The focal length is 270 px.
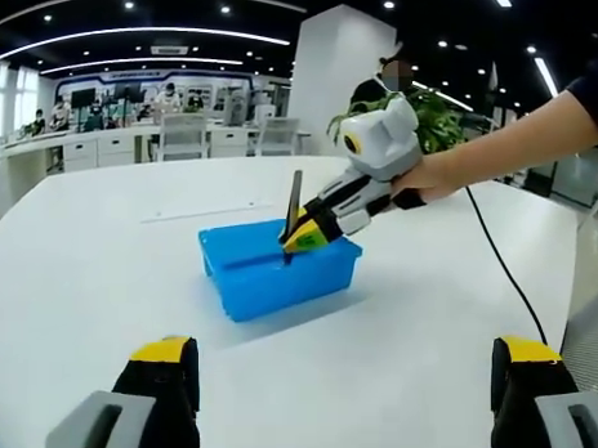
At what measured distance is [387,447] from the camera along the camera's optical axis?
0.439 ft

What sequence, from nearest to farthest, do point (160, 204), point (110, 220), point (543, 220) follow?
point (110, 220) → point (160, 204) → point (543, 220)

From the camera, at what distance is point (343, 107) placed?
3172 millimetres

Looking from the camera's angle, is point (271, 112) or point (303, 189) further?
point (271, 112)

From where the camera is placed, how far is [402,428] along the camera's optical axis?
0.484 ft

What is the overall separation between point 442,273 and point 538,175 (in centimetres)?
580.8

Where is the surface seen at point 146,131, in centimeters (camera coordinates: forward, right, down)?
(236.6, -160.2, -91.2)

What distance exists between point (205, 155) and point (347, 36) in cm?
230.1

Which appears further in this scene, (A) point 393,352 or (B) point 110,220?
(B) point 110,220

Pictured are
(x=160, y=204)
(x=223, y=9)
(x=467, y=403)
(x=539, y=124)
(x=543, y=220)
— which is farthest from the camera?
(x=223, y=9)

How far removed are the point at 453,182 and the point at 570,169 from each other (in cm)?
588.1

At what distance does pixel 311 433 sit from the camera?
0.15 m

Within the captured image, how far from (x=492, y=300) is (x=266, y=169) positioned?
0.79m

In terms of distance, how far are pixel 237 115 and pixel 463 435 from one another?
3.64 metres

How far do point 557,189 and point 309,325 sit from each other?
6.00 metres

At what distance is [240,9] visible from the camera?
3356mm

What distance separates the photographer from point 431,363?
20.6cm

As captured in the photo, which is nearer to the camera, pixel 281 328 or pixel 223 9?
pixel 281 328

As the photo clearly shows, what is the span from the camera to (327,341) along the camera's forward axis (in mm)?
238

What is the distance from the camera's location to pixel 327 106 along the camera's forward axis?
10.135ft

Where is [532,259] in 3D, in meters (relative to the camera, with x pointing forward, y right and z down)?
(0.407, 0.479, 0.078)

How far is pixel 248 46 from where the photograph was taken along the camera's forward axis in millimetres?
4695

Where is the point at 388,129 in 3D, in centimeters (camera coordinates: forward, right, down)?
(24.3, 8.5, -9.3)
